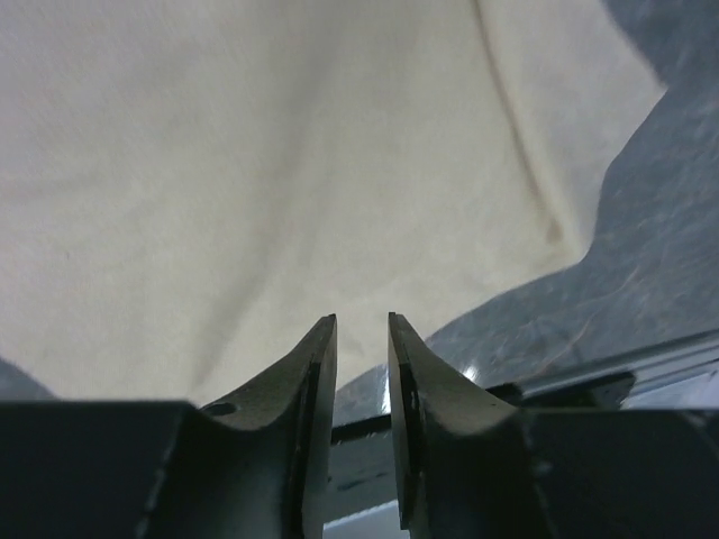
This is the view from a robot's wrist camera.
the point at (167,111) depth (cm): 20.2
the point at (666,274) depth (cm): 44.2
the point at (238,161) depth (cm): 22.6
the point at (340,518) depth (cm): 43.7
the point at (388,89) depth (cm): 23.6
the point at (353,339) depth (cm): 32.2
